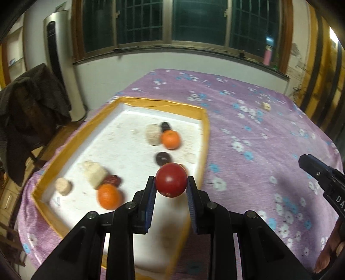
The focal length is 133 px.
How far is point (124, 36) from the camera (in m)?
1.105
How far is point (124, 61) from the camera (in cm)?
117.2
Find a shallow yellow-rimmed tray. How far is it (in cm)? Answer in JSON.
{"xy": [205, 129], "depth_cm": 22.3}
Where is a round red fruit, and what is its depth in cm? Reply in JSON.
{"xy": [171, 179], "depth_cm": 10.4}
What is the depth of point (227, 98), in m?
0.374
